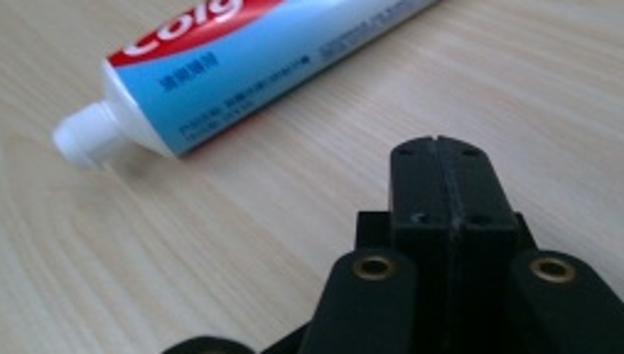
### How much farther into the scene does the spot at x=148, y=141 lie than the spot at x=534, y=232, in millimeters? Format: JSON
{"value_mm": 35}

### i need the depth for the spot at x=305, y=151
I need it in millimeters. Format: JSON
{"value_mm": 176}

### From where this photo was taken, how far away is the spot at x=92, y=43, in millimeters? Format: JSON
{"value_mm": 235}

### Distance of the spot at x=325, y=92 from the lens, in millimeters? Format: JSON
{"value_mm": 186}

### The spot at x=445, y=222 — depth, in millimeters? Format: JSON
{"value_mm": 76}

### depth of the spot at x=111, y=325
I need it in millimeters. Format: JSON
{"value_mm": 165}

